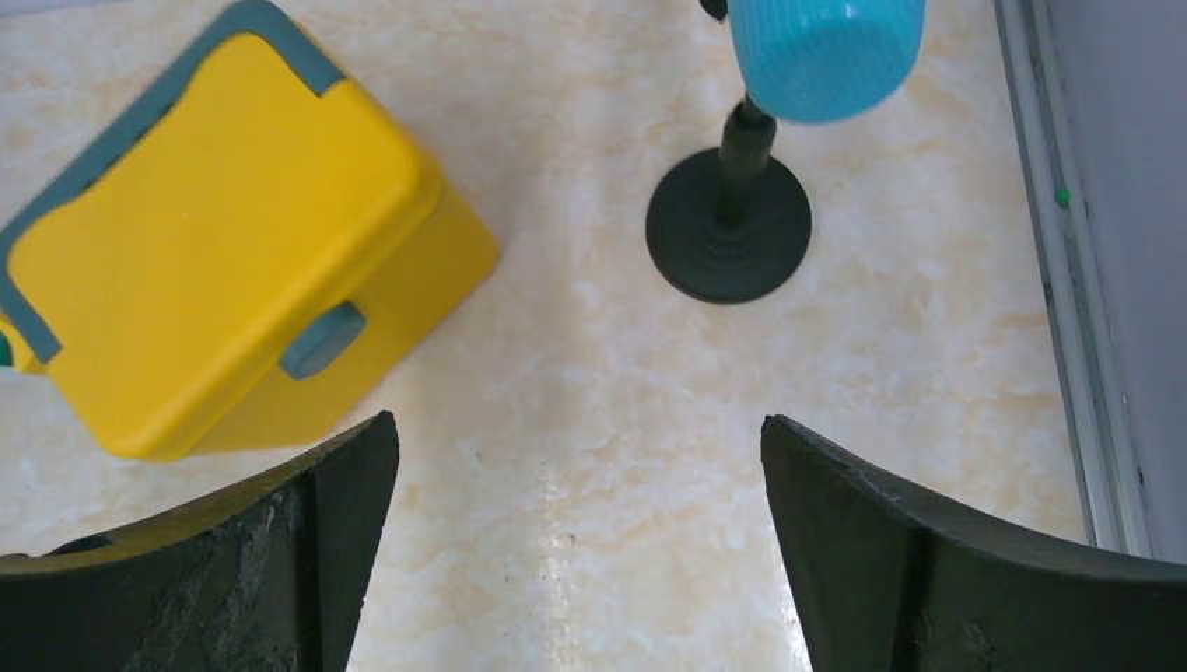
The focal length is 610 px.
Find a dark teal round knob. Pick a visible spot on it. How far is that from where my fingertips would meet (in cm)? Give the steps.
Where the fingertips would meet: pixel (577, 423), depth ≈ 14.9 cm
Dark teal round knob: pixel (328, 336), depth ≈ 30.1 cm
Forward = object depth - fingertip depth = 30.1 - 14.9 = 15.2 cm
Right of the fingertips ≈ -12.9 cm
Down from the fingertips ≈ -2.2 cm
Straight-line distance = √(forward² + right² + down²) = √(15.2² + (-12.9)² + (-2.2)²) = 20.1 cm
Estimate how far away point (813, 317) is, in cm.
40.2
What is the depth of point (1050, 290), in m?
0.39
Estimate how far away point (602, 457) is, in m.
0.41
